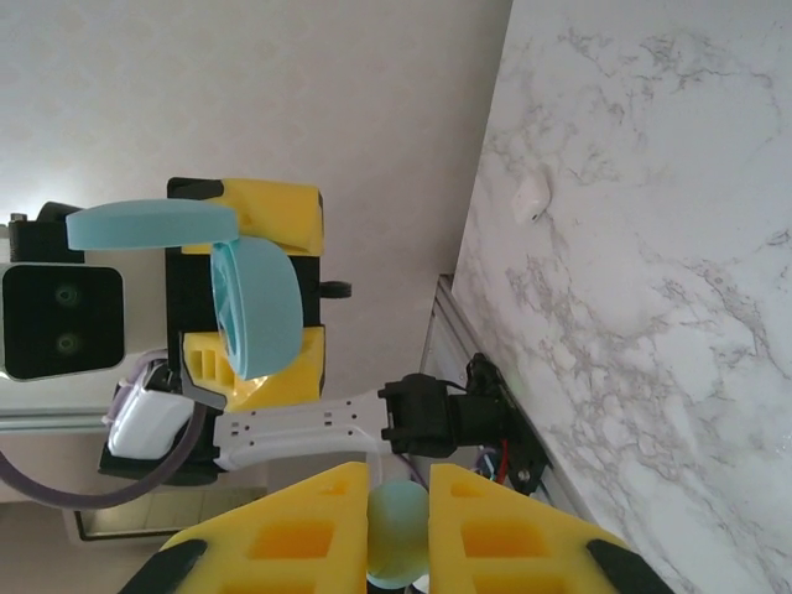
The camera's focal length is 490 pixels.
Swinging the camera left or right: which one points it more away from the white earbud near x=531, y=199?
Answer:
left
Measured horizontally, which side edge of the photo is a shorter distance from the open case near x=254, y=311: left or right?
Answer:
left
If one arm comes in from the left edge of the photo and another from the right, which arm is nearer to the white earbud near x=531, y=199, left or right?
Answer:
right
